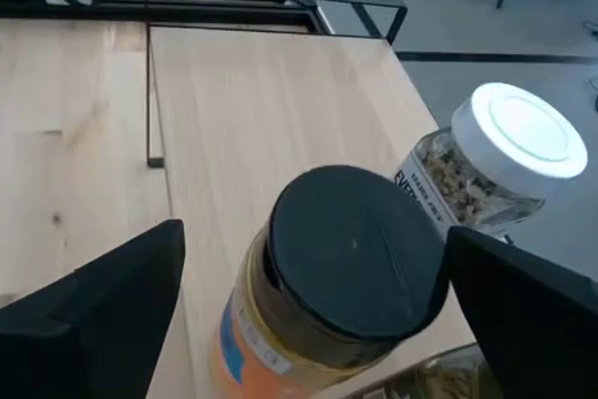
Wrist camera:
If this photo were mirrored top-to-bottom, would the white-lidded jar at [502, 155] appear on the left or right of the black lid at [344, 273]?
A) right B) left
A
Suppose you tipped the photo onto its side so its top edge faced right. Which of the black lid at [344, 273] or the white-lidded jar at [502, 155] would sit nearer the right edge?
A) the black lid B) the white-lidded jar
B
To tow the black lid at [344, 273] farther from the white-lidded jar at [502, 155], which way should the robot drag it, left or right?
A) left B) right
A
